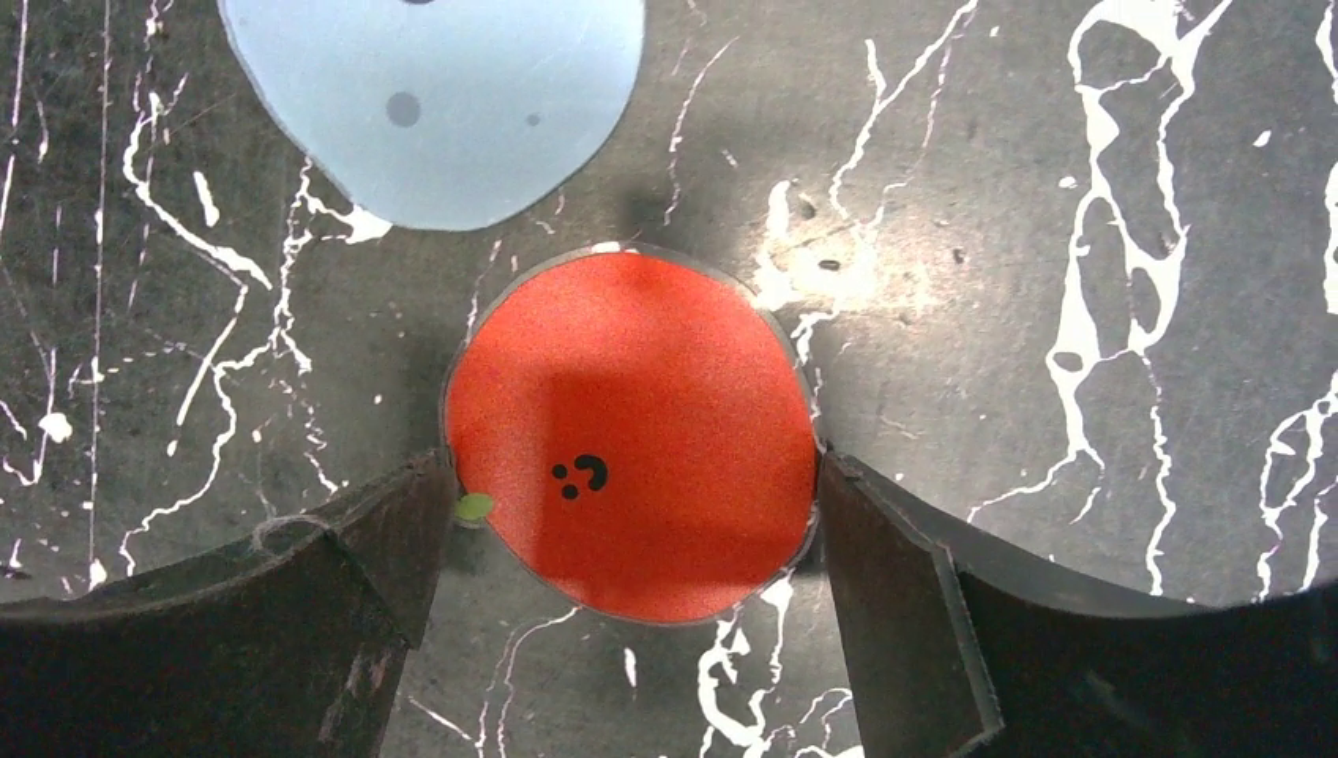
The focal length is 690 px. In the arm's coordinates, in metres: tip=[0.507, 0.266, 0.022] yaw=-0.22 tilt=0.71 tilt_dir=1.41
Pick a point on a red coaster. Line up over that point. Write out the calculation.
Red coaster: at (631, 435)
Spot straight below the gripper: (634, 466)
Gap right in the picture ≈ 0.000 m
Gap up in the picture ≈ 0.008 m
Picture right, in the arm's axes = (cos(yaw), sin(yaw)) = (cos(-0.22), sin(-0.22)) = (0.976, -0.218)
Picture up, in the arm's axes = (-sin(yaw), cos(yaw)) = (0.218, 0.976)
Move = gap right × picture right + gap up × picture up = 0.000 × (0.976, -0.218) + 0.008 × (0.218, 0.976) = (0.002, 0.008) m
Target = tip + move = (0.507, 0.266) + (0.002, 0.008) = (0.509, 0.274) m
Distance to move = √(0.002² + 0.008²) = 0.008 m
Lined up already (within 0.02 m)? 0.008 < 0.02, so yes
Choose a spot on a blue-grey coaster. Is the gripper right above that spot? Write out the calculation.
Blue-grey coaster: at (433, 93)
Spot straight below the gripper: (634, 466)
Gap right in the picture ≈ -0.040 m
Gap up in the picture ≈ 0.078 m
Picture right, in the arm's axes = (cos(yaw), sin(yaw)) = (cos(-0.22), sin(-0.22)) = (0.976, -0.218)
Picture up, in the arm's axes = (-sin(yaw), cos(yaw)) = (0.218, 0.976)
Move = gap right × picture right + gap up × picture up = -0.040 × (0.976, -0.218) + 0.078 × (0.218, 0.976) = (-0.022, 0.085) m
Target = tip + move = (0.507, 0.266) + (-0.022, 0.085) = (0.485, 0.351) m
Distance to move = √((-0.022)² + 0.085²) = 0.088 m
Lined up (within 0.02 m)? 0.088 ≥ 0.02, so no
